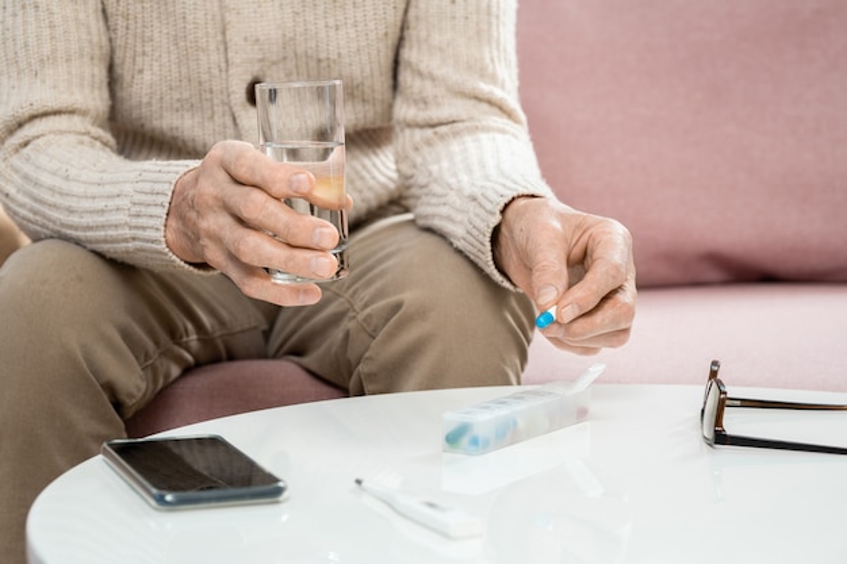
Input: Please tell me how long the glass of water at (307, 148) is.
Output: 0.15m.
Input: teleop here, will the glass of water at (307, 148) fit between the pads at 0.08m open?
Output: Yes.
Input: What depth would a depth sensor at the camera report for the glass of water at (307, 148)?
Output: 1.33m.
Input: Work out how far the smartphone at (191, 472) is from the camera's viewpoint.
Output: 1.16m.
